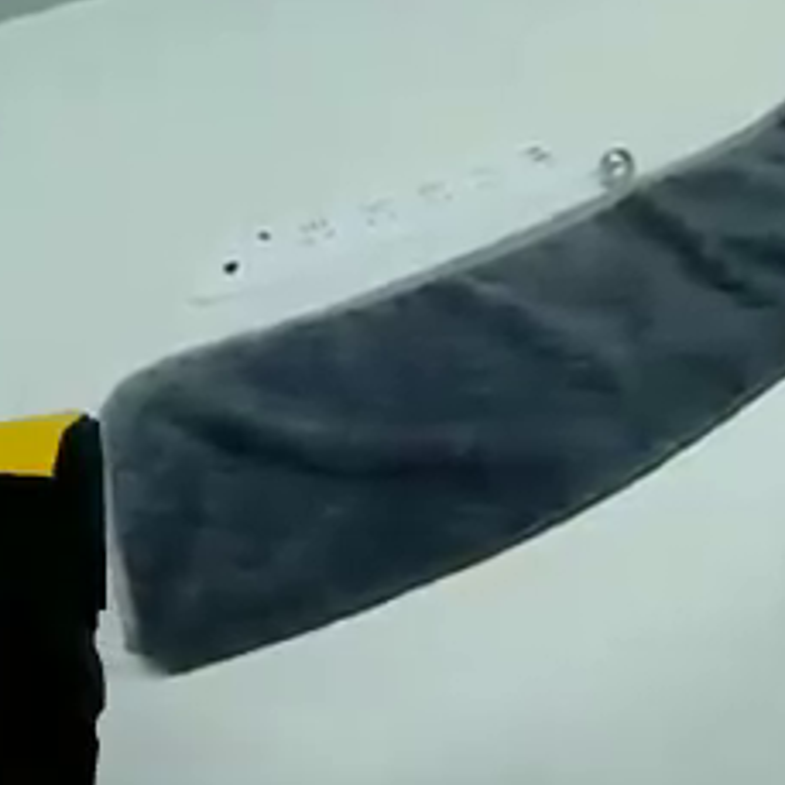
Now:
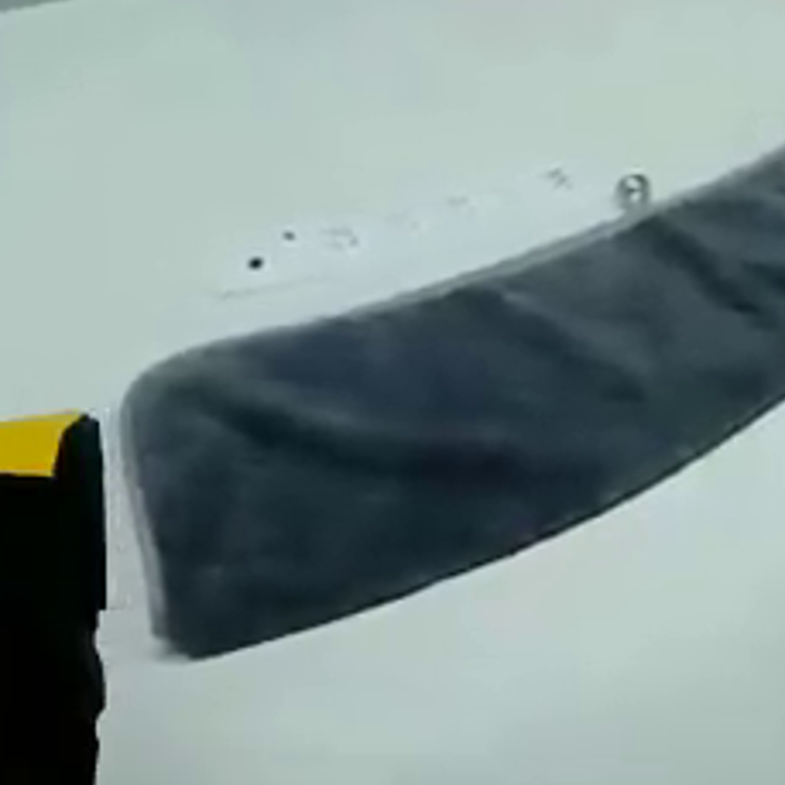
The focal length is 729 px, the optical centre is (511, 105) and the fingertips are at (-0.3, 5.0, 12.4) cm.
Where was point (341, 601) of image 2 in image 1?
[317, 611]
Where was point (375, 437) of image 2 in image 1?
[344, 440]
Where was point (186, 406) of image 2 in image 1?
[158, 417]
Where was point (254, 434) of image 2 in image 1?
[224, 444]
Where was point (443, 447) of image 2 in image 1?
[414, 448]
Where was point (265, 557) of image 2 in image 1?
[238, 570]
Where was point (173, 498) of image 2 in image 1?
[142, 516]
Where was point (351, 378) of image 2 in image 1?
[320, 380]
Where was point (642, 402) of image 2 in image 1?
[618, 393]
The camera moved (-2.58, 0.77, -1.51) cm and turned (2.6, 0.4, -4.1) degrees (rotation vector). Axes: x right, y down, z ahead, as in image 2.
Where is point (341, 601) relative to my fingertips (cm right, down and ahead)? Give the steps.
In image 1: (317, 611)
Lens distortion: too large to triangulate
Estimated depth ~ 23.9 cm
Right of the camera ~ -6.9 cm
Down from the camera ~ 20.1 cm
From the fingertips = (right, down, depth) - fingertips = (-6.9, 20.1, 23.9) - (-0.3, 5.0, 12.4) = (-6.6, 15.1, 11.5) cm
Is that point where the fingertips would close? no
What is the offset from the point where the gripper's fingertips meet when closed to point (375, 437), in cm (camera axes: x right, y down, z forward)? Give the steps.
In image 1: (344, 440)
Lens distortion: too large to triangulate
Estimated depth ~ 30.9 cm
Right of the camera ~ -6.3 cm
Down from the camera ~ 15.4 cm
From the fingertips = (right, down, depth) - fingertips = (-6.3, 15.4, 30.9) - (-0.3, 5.0, 12.4) = (-6.0, 10.4, 18.5) cm
Is that point where the fingertips would close? no
